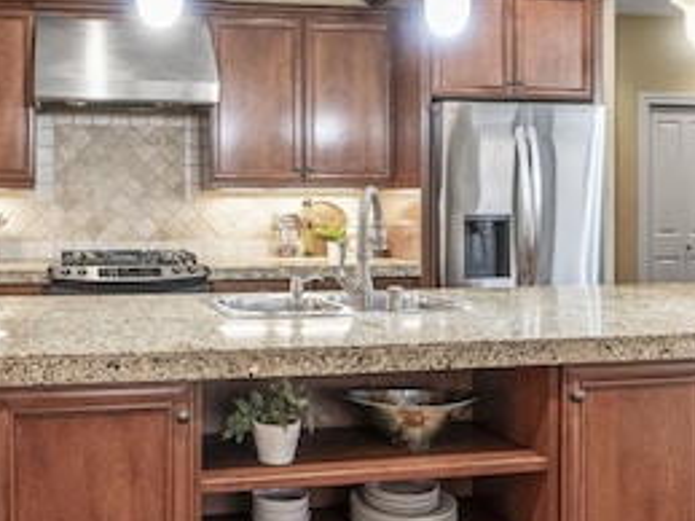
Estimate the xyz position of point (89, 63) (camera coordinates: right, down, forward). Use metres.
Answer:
(-1.25, -0.96, 4.20)

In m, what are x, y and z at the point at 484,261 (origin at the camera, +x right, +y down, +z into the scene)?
(0.65, 0.00, 4.64)

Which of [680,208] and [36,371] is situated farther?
[680,208]

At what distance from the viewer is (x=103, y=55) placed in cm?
424

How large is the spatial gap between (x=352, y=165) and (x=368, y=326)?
272cm

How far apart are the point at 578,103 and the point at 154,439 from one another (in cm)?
356

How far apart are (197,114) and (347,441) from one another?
288cm

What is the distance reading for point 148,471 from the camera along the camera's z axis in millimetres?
1939

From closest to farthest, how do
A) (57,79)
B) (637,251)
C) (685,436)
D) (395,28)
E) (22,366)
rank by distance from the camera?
(22,366) → (685,436) → (57,79) → (395,28) → (637,251)

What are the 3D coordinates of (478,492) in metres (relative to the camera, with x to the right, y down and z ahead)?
(0.34, 0.63, 2.56)

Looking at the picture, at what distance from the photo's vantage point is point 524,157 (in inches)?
184

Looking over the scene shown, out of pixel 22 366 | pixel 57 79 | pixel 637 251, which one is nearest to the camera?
pixel 22 366

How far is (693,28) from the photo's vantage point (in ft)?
10.3

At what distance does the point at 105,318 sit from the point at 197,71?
93.1 inches

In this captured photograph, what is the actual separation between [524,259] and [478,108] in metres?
0.78

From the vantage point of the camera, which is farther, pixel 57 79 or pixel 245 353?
pixel 57 79

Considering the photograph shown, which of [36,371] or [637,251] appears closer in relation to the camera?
[36,371]

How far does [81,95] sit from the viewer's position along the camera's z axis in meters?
4.16

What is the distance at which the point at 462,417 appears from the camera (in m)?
2.57

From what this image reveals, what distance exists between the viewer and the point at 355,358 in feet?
6.63

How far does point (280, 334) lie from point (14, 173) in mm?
2719

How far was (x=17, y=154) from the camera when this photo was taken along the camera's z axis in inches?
169

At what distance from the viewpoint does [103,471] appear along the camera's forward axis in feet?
6.24
